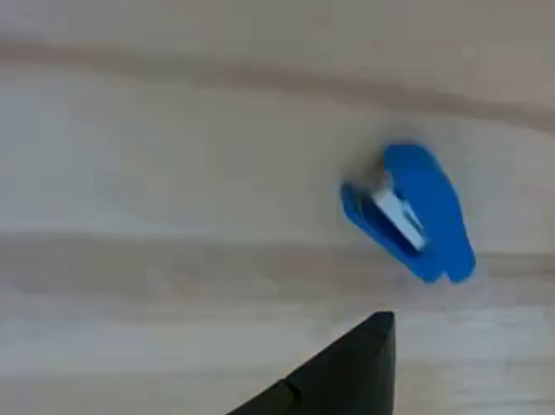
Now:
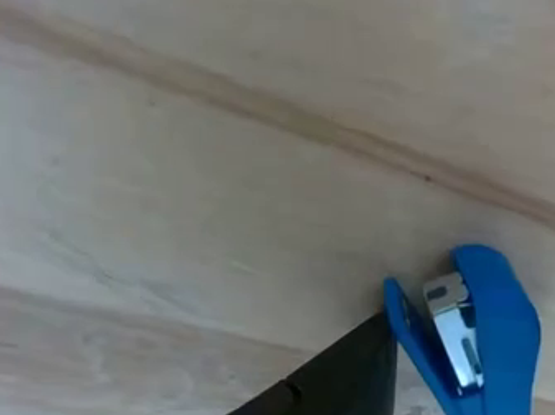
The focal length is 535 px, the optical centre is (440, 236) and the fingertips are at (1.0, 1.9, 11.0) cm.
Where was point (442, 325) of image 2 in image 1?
[385, 206]
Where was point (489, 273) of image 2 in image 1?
[412, 163]
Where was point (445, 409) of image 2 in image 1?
[407, 265]
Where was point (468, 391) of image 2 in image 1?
[421, 249]
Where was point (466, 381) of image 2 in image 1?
[417, 242]
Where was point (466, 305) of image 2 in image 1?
[395, 187]
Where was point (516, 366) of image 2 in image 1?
[449, 225]
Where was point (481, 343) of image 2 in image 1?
[417, 213]
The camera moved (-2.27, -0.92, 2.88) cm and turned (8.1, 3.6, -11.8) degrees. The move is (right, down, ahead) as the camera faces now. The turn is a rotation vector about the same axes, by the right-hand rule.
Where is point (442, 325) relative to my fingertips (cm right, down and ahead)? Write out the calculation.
Match in image 1: (385, 206)
Lens distortion: small
With the camera's turn undone = (385, 206) rotated by (-8.1, -3.6, 11.8) degrees = (350, 267)
Parallax in x = 350 − 442 = -92 px
Pixels from centre = 350 − 440 = -90 px
Depth = (focal length × move right − pixels from centre × move ahead) ÷ parallax = (535 × (-2.27) − (-90) × 2.88) ÷ (-92) = (-1214.45 − (-259.2)) ÷ (-92) = -955.25 ÷ (-92) = 10.4 cm
Right of the camera = (x − centre x) × depth ÷ focal length = (442 − 440) × 10.4 ÷ 535 = 0.0 cm
Down from the camera = (y − centre y) × depth ÷ focal length = (325 − 236) × 10.4 ÷ 535 = 1.7 cm
From the fingertips = (right, down, depth) − fingertips = (0.0, 1.7, 10.4) − (1.0, 1.9, 11.0) = (-1.0, -0.2, -0.6) cm
Between the fingers? yes
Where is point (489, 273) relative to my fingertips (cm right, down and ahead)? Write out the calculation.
Match in image 1: (412, 163)
Lens distortion: small
With the camera's turn undone = (412, 163) rotated by (-8.1, -3.6, 11.8) degrees = (386, 231)
Parallax in x = 386 − 489 = -103 px
Pixels from centre = 386 − 440 = -54 px
Depth = (focal length × move right − pixels from centre × move ahead) ÷ parallax = (535 × (-2.27) − (-54) × 2.88) ÷ (-103) = (-1214.45 − (-155.52)) ÷ (-103) = -1058.93 ÷ (-103) = 10.3 cm
Right of the camera = (x − centre x) × depth ÷ focal length = (489 − 440) × 10.3 ÷ 535 = 0.9 cm
Down from the camera = (y − centre y) × depth ÷ focal length = (273 − 236) × 10.3 ÷ 535 = 0.7 cm
From the fingertips = (right, down, depth) − fingertips = (0.9, 0.7, 10.3) − (1.0, 1.9, 11.0) = (-0.1, -1.2, -0.7) cm
Between the fingers? maybe
